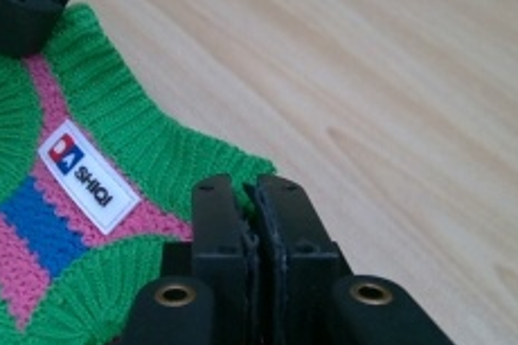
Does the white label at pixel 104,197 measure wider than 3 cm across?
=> no
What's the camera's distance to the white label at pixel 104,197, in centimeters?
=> about 14.3 cm
